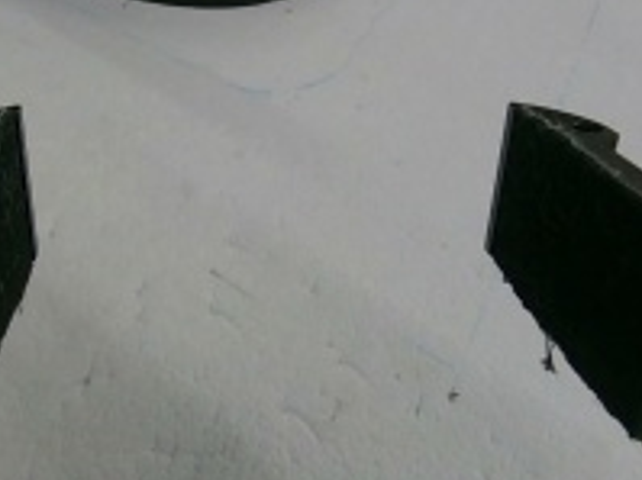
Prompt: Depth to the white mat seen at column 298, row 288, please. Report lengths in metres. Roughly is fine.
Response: Around 0.18 m.

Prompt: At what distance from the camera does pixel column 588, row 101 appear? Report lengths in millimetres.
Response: Around 265 mm.

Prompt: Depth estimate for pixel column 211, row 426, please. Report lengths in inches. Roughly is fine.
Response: Around 6 in.

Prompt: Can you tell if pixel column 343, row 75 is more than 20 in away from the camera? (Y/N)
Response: N.

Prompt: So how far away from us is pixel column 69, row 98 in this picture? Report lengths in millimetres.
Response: Around 201 mm.

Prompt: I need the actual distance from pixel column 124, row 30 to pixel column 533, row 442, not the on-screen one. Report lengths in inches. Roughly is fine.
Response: Around 7 in.

